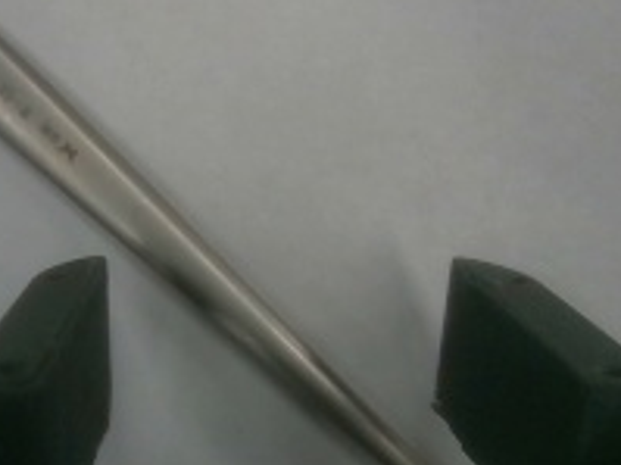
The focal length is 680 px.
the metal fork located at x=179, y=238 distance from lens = 12.1 centimetres.
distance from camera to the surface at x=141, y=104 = 12.1 centimetres.
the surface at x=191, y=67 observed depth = 12.2 centimetres.
